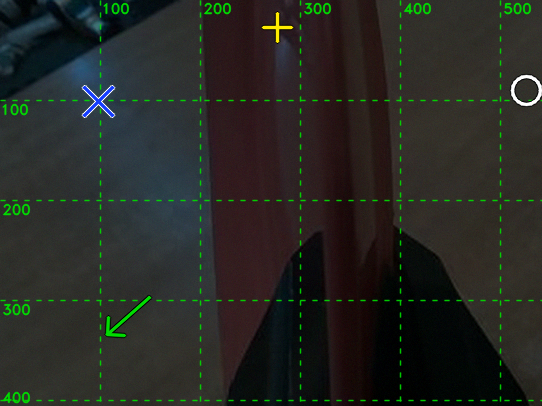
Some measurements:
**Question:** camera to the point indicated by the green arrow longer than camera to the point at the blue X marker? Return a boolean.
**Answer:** false

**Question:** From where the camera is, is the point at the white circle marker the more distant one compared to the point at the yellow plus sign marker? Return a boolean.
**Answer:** true

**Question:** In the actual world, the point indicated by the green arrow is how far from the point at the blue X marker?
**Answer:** around 28.3 cm

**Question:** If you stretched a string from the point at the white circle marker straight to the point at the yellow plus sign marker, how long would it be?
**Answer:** around 19.6 cm

